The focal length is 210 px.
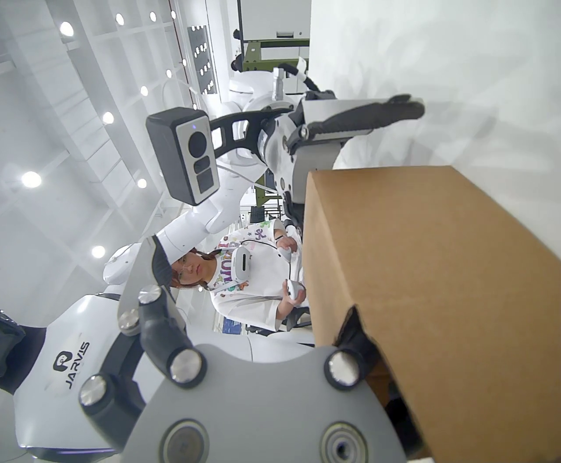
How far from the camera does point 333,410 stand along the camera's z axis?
0.049m

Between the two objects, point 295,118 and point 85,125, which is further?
point 85,125

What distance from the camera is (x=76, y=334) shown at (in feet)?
1.123

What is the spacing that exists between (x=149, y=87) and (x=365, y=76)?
7191mm

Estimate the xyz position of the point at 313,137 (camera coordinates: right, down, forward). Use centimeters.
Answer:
(2.2, -5.0, 12.5)

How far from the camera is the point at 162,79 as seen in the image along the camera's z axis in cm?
592.6

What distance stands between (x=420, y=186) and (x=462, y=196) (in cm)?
1.8

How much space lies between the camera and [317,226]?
0.335 ft

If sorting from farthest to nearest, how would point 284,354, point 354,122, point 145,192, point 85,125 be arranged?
1. point 145,192
2. point 85,125
3. point 284,354
4. point 354,122

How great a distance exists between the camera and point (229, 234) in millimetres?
1032

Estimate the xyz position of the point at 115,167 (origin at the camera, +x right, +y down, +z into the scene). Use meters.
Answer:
(-3.748, -1.225, 4.757)

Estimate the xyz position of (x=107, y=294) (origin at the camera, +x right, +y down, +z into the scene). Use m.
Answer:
(-0.376, 0.169, 0.449)

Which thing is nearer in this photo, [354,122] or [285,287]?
[354,122]

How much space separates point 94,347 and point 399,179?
499mm

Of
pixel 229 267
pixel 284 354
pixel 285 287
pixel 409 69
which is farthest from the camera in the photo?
pixel 229 267

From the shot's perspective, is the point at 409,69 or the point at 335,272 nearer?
the point at 335,272

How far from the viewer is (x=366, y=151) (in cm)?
21.1

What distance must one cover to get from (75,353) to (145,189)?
20.317 feet

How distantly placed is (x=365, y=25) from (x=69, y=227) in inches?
211.03

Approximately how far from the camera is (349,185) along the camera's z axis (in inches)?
3.95

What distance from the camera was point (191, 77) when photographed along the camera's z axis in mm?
6848

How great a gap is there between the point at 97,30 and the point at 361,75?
20.809ft

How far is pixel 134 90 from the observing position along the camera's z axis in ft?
16.451
